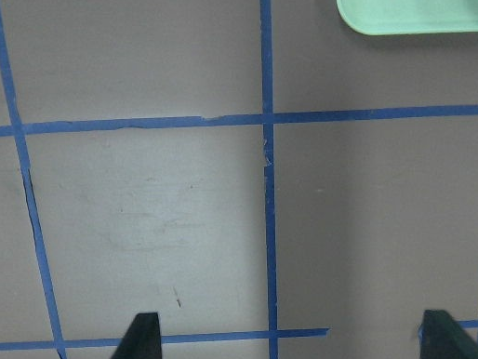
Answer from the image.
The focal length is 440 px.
fingertips to the tray at x=374, y=15 along approach axis - 279 mm
horizontal and vertical fingertip correction for the tray at x=374, y=15 - 87 mm right, then 170 mm up
